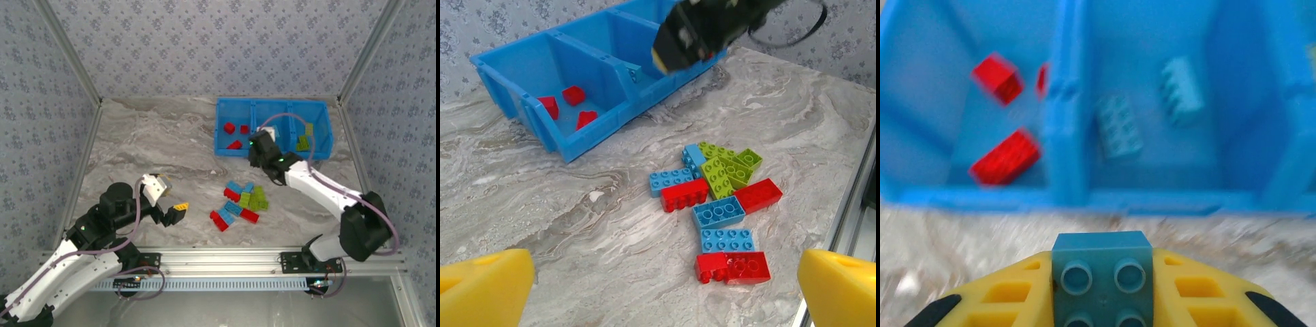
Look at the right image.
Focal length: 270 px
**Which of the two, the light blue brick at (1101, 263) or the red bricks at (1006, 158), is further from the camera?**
the red bricks

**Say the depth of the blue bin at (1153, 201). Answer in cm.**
20.1 centimeters

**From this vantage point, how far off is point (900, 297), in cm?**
23.8 centimeters

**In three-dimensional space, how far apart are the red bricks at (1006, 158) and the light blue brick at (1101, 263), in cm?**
20.0 centimeters

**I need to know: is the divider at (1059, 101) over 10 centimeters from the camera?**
yep

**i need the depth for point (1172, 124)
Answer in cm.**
28.1 centimeters

